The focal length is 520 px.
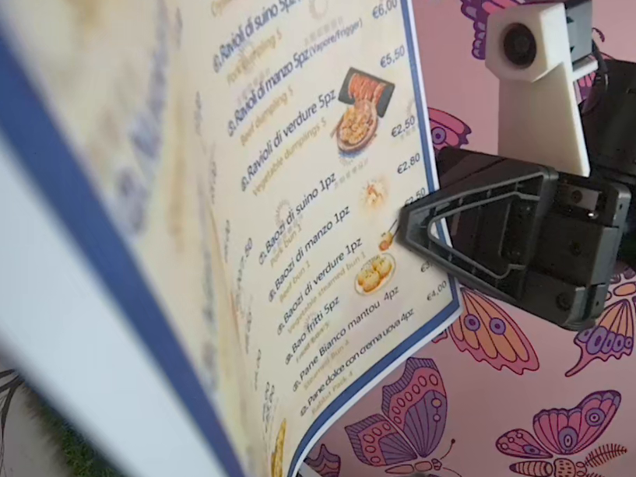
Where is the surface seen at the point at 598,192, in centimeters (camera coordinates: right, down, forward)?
(13.7, -2.2, 25.0)

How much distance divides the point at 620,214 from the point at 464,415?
0.527m

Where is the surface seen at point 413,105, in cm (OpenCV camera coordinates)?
(4.0, -5.3, 21.6)

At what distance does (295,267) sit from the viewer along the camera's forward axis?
199 millimetres

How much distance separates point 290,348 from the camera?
207 mm

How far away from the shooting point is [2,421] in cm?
53.0

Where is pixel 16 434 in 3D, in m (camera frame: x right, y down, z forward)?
(-0.288, 0.174, 0.527)

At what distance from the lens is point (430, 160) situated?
23.2 centimetres

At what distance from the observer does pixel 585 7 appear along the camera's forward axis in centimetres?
24.9

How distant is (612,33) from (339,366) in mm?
548

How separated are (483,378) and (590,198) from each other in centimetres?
49.3

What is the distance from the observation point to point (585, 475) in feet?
2.300

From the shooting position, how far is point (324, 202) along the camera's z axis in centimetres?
20.1

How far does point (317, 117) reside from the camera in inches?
7.31

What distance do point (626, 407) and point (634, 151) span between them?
49.6 cm

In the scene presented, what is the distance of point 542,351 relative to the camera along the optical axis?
674 millimetres

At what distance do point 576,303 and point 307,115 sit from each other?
0.158 m

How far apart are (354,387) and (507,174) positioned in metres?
0.120
